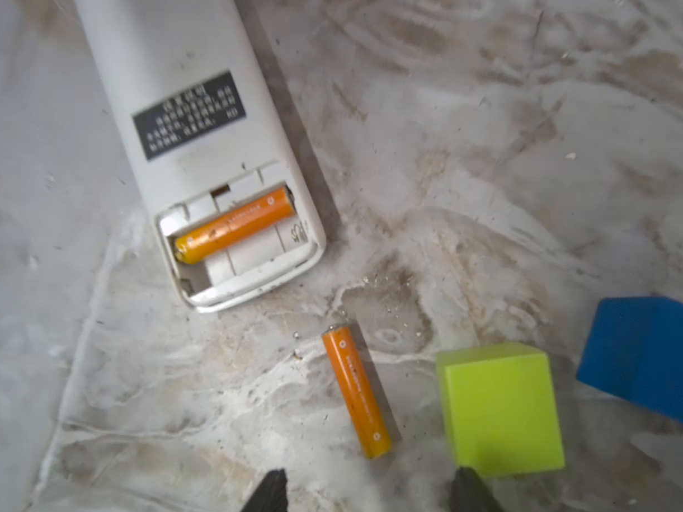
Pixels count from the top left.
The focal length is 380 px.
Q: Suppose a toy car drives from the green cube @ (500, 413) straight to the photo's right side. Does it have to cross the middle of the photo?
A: no
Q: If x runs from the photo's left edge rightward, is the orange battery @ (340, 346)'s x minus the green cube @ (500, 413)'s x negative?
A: yes
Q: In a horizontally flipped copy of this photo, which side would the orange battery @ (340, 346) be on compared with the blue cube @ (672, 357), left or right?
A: right
